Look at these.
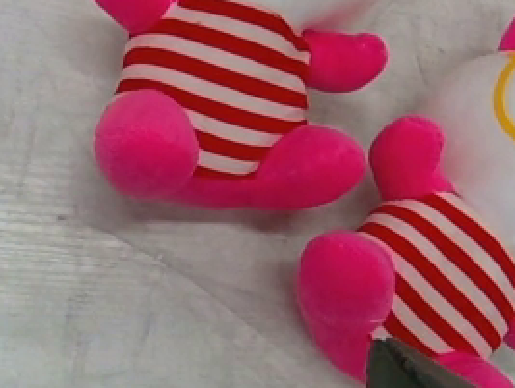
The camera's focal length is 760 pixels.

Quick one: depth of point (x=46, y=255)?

Approx. 32.3 cm.

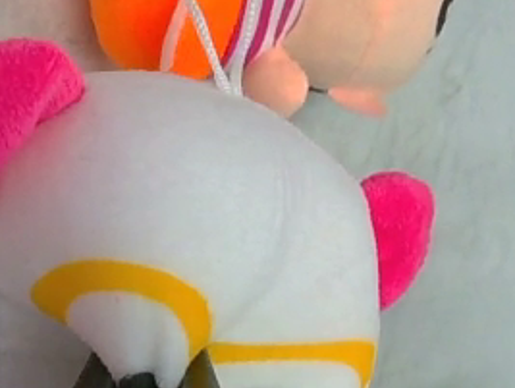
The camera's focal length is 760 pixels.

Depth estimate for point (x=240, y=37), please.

Approx. 28.7 cm.

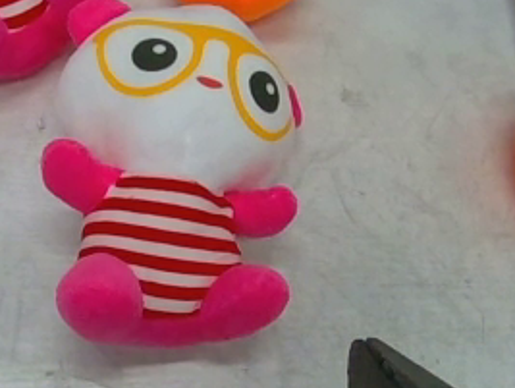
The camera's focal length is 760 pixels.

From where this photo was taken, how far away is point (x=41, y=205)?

Approx. 41.6 cm.

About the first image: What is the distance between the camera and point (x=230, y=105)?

Approx. 29.4 cm.

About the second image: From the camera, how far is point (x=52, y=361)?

Approx. 13.3 cm.

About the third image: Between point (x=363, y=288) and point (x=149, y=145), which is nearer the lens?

Point (x=149, y=145).

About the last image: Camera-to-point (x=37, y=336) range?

Approx. 38.4 cm.

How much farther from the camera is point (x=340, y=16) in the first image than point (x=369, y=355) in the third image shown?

18.8 cm.

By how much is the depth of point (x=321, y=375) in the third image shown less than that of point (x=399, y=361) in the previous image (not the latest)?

10.1 cm.

